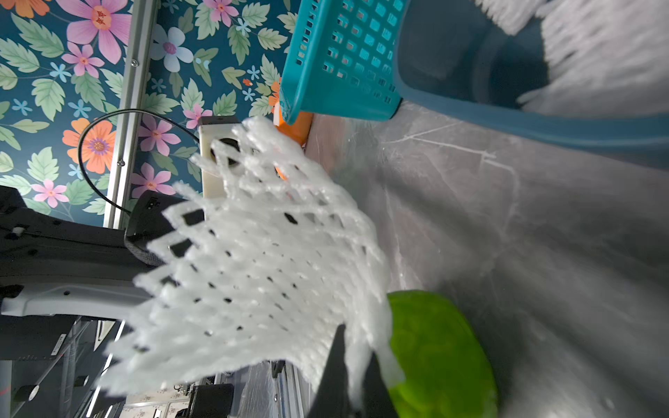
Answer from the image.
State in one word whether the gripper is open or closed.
Closed

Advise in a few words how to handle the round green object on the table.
Grip gently to avoid bruising

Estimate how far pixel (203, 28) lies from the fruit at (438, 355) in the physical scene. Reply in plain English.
0.736m

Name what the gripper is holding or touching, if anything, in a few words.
A white foam mesh net

